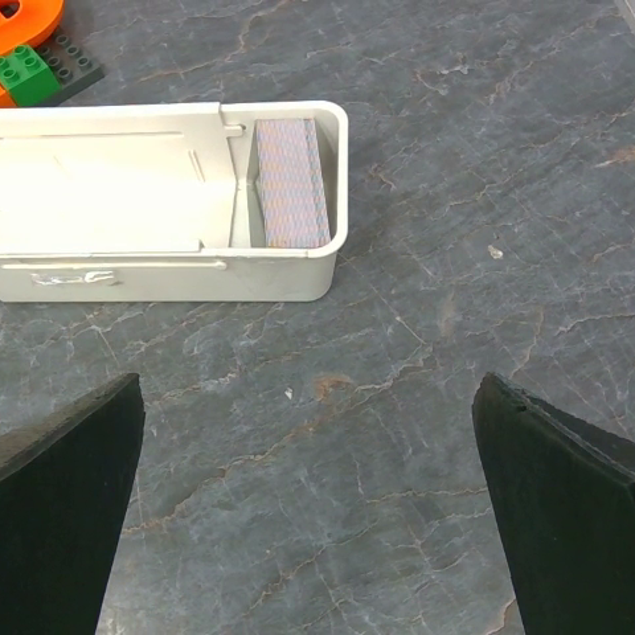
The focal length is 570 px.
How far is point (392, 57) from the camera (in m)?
0.404
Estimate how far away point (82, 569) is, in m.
0.109
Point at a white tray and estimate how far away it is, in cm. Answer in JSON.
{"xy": [17, 204], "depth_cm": 36.3}
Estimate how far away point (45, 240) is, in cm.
35.0
